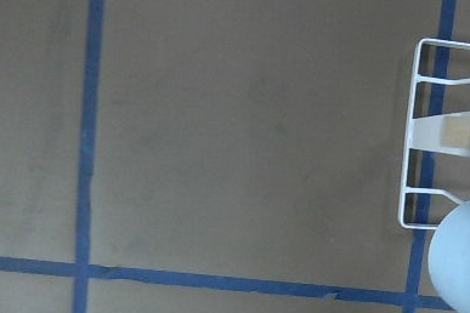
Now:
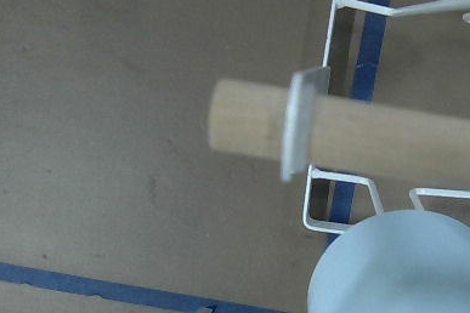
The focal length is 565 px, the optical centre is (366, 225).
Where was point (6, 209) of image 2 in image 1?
[193, 233]
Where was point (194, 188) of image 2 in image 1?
[323, 208]
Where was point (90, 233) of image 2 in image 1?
[251, 245]
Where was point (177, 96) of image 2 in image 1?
[311, 147]
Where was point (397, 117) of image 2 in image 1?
out of view
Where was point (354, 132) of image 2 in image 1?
out of view
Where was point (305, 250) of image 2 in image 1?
[398, 245]
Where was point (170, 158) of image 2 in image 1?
[307, 188]
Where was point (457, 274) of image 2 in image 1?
out of view
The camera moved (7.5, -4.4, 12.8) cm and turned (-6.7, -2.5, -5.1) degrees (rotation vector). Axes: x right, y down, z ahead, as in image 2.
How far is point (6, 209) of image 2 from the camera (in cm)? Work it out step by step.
In image 1: (193, 233)
Lens distortion: small
With the camera's turn undone = (193, 233) rotated by (6.7, 2.5, 5.1) degrees = (221, 153)
Parallax in x = 221 - 6 = 215 px
Pixels from centre = 221 - 366 = -145 px
Depth = (focal length * move right - pixels from centre * move ahead) / parallax = (565 * 7.5 - (-145) * 12.8) / 215 = (4237.5 - (-1856)) / 215 = 6093.5 / 215 = 28.3 cm
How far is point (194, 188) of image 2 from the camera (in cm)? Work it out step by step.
In image 1: (323, 208)
Lens distortion: small
With the camera's turn undone = (323, 208) rotated by (6.7, 2.5, 5.1) degrees = (352, 139)
Parallax in x = 352 - 194 = 158 px
Pixels from centre = 352 - 366 = -14 px
Depth = (focal length * move right - pixels from centre * move ahead) / parallax = (565 * 7.5 - (-14) * 12.8) / 158 = (4237.5 - (-179.2)) / 158 = 4416.7 / 158 = 28.0 cm
